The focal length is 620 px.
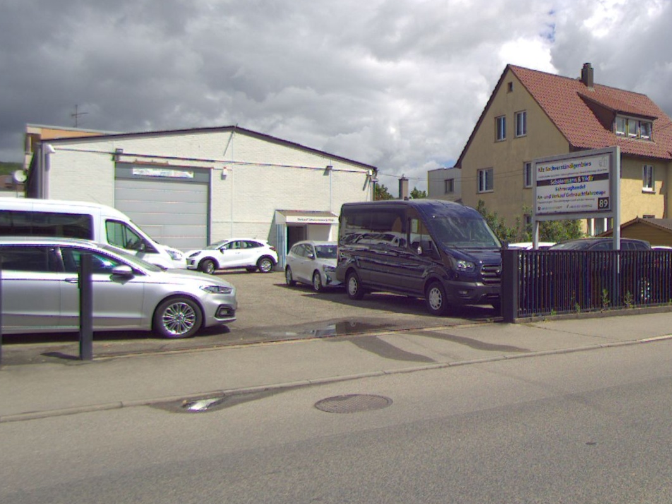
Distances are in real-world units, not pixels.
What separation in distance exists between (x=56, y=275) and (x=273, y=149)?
2224cm

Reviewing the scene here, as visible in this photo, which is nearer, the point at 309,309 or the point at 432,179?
the point at 309,309

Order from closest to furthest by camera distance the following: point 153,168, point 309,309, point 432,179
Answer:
point 309,309, point 153,168, point 432,179

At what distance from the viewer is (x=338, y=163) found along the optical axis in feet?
108

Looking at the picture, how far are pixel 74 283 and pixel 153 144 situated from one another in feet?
71.0

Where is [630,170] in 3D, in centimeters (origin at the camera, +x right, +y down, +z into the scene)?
(1603, -426, 3192)

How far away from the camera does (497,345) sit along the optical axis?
9.03 m

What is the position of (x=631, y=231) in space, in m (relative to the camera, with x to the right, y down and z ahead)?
(11.80, -0.77, 23.41)

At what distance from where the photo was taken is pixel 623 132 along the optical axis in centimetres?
3264

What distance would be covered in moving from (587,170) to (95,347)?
11.1m

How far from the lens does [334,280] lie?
18.1 m

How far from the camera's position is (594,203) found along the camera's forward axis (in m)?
14.2

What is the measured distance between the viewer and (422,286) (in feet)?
43.2

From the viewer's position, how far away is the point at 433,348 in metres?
8.89

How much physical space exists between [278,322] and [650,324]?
675 centimetres

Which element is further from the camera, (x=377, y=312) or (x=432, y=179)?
(x=432, y=179)

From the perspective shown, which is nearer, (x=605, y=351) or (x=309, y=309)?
(x=605, y=351)

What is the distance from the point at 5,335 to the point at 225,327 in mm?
2978

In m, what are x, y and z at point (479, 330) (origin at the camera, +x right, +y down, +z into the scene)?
(2.44, 1.29, 10.40)

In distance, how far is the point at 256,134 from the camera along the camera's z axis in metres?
31.0

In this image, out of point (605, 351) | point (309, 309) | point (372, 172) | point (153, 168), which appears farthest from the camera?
point (372, 172)

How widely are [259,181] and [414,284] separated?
18887mm

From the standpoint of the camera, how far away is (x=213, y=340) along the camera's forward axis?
30.9 feet
